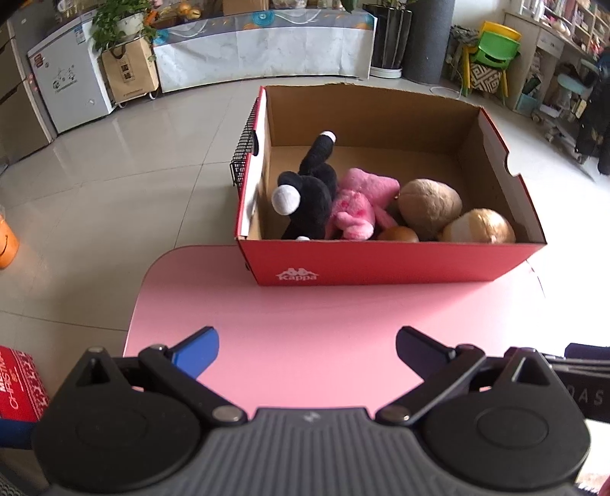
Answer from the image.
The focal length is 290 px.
Range to the tan round plush at 480,227 (centimetres)?
26.3 centimeters
For this image, determine the depth of the red cardboard box at 381,263. Report lengths in centimetres.
27.0 centimeters
Relative to the camera, is the tiled floor at 95,190 nearer than the pink table at 324,332? Return a boolean.
false
